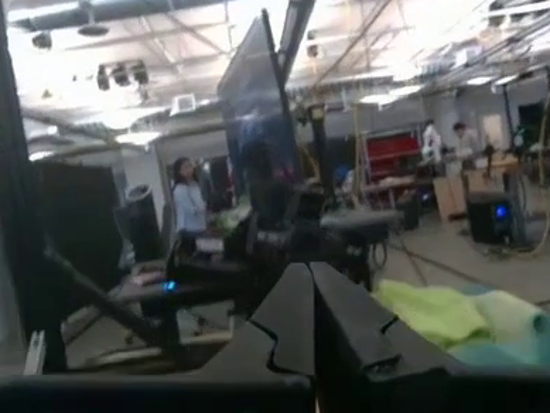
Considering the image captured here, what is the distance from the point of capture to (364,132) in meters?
4.976

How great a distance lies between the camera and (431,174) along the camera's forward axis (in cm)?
500.3

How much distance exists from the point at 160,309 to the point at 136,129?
12.383ft

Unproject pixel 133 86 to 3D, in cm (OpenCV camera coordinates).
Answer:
(-137.5, -115.9, 441.1)

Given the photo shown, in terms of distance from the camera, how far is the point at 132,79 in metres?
4.399

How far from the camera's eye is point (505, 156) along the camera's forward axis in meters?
4.881

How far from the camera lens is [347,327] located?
7.4 cm

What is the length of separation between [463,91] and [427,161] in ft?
2.777

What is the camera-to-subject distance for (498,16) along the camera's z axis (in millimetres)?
4714

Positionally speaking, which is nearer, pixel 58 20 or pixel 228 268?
pixel 228 268

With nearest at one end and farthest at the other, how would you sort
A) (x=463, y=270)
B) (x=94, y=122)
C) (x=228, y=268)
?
(x=228, y=268)
(x=463, y=270)
(x=94, y=122)

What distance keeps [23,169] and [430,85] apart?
4.893 metres

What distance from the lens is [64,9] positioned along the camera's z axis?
347.4cm

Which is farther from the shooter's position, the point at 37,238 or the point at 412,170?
the point at 412,170

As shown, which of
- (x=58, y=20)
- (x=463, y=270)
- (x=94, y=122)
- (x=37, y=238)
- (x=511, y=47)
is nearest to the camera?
(x=37, y=238)

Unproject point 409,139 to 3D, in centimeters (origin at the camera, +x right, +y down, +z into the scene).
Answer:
(143.9, -72.2, 499.7)

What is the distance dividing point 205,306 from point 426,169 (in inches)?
174.57

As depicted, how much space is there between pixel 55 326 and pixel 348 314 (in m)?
0.787

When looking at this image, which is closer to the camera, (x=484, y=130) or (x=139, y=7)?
(x=139, y=7)

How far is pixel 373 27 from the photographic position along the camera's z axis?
466.6 centimetres

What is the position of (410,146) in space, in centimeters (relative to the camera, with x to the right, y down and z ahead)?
(145.5, -64.6, 500.0)

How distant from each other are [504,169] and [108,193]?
3935mm

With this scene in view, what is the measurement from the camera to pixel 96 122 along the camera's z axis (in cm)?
443.1
